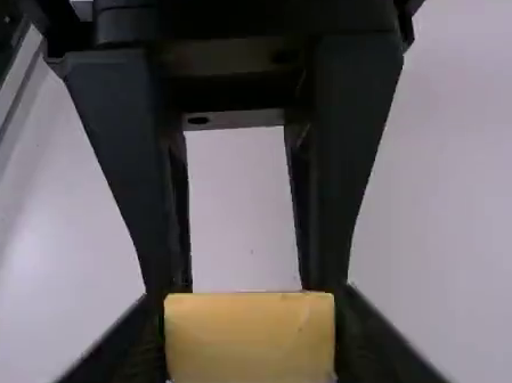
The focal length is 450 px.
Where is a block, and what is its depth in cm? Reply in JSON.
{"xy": [250, 340], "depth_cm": 8.2}
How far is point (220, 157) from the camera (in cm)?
35.4
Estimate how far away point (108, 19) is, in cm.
10.0
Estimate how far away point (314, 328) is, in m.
0.082
